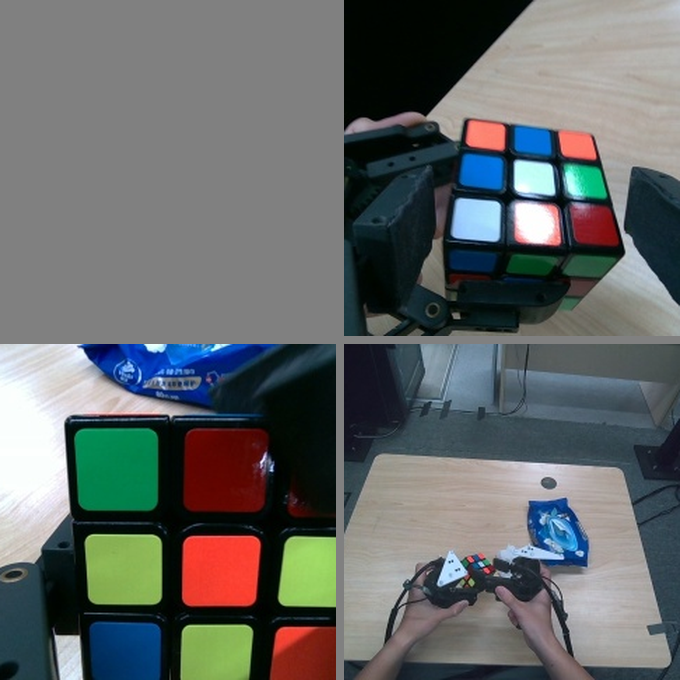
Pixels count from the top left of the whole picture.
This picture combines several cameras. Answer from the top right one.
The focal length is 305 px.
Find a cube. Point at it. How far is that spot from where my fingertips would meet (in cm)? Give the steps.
Where the fingertips would meet: at (529, 185), depth ≈ 11.2 cm
Cube: at (528, 203), depth ≈ 10.4 cm
Forward = object depth - fingertip depth = 10.4 - 11.2 = -0.8 cm
Right of the fingertips ≈ -0.1 cm
Down from the fingertips ≈ 0.6 cm
Straight-line distance = √(forward² + right² + down²) = √((-0.8)² + (-0.1)² + 0.6²) = 1.0 cm
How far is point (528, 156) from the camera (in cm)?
11.7
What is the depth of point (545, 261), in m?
0.10
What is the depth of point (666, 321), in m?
0.15
